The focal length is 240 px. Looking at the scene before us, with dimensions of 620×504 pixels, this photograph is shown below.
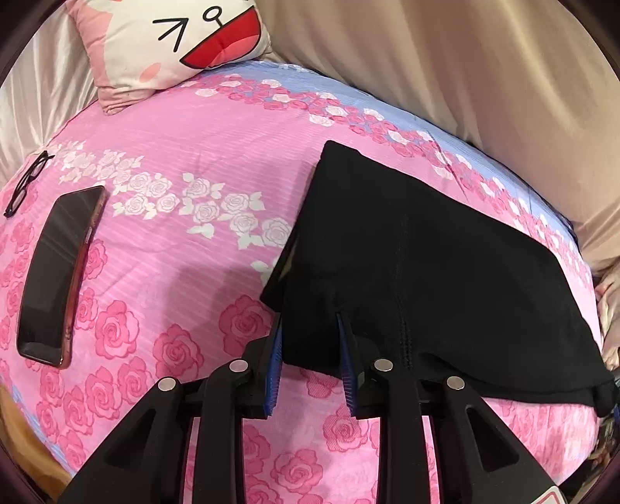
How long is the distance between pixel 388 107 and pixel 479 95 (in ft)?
0.62

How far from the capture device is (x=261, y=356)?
84 mm

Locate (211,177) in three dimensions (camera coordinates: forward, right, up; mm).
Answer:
(191, -88, 73)

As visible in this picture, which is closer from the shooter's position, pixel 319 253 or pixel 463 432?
pixel 463 432

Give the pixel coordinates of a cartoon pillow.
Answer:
(167, 43)

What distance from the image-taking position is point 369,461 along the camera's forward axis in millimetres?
108

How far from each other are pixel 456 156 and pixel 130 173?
49.2cm

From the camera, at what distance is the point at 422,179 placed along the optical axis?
0.27 meters

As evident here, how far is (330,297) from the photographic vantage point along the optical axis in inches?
5.47

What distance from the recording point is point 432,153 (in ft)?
1.07

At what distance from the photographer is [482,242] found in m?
0.20

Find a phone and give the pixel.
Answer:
(58, 279)

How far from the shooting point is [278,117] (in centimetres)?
27.2

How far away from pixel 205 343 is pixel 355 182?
0.16m

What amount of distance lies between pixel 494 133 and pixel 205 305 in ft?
1.79

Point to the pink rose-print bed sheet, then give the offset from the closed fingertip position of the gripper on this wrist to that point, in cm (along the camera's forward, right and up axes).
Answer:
[174, 252], offset (1.8, -9.5, 4.0)

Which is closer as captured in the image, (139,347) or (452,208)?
(139,347)

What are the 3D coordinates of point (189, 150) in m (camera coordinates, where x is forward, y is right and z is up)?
(0.204, -0.125, 0.112)

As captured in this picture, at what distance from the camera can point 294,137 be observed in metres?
0.25

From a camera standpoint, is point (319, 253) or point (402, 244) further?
point (402, 244)
